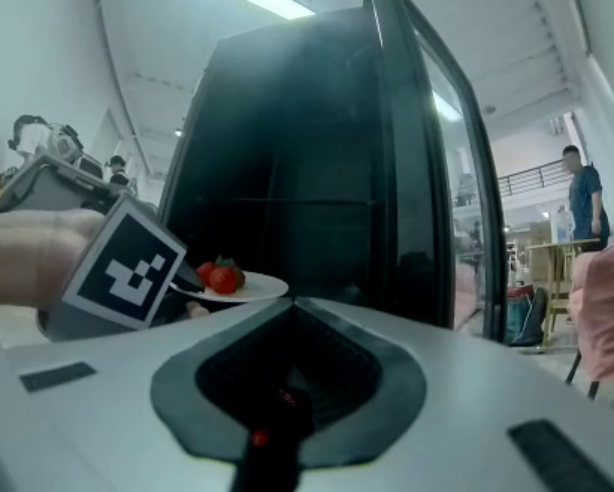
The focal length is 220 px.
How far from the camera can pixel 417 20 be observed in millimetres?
244

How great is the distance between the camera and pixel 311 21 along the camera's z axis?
11.69 inches

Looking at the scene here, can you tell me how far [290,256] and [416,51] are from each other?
0.493 metres

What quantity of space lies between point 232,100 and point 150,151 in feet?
19.772

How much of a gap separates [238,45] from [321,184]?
1.286ft

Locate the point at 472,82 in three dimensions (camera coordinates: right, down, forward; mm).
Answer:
(2191, -1927, 2042)

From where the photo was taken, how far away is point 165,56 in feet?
6.304

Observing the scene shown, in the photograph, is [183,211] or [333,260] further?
[333,260]

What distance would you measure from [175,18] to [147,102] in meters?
1.994

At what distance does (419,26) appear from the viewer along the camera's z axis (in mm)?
250

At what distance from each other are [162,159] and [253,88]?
5970 mm

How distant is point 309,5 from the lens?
4.436 feet

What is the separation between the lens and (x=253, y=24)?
5.210ft

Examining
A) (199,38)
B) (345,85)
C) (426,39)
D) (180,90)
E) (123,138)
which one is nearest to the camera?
(426,39)

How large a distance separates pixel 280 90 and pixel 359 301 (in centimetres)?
53.0

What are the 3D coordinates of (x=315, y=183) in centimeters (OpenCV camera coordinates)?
(2.5, -16.4, 57.9)

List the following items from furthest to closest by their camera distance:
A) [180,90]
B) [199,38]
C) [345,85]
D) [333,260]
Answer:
[180,90] → [199,38] → [333,260] → [345,85]

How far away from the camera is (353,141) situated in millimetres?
559

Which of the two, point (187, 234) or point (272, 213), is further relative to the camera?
point (272, 213)

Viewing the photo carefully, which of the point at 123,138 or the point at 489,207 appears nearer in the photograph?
the point at 489,207

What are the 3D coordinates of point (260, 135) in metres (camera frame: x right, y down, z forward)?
(-0.122, -0.286, 0.534)

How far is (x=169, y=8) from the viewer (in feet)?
4.138

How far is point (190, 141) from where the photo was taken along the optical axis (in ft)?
1.072
